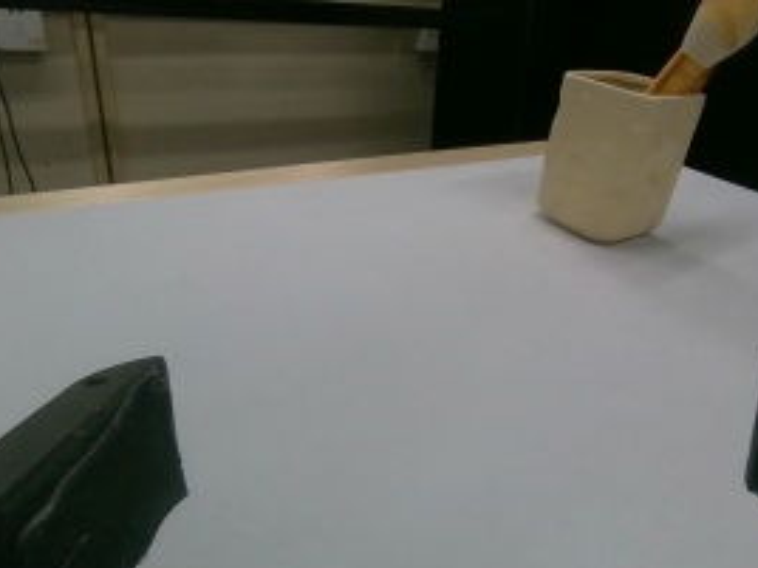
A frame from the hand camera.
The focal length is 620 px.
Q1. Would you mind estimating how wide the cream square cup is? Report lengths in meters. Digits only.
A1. 0.097

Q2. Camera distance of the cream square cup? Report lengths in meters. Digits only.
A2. 0.416

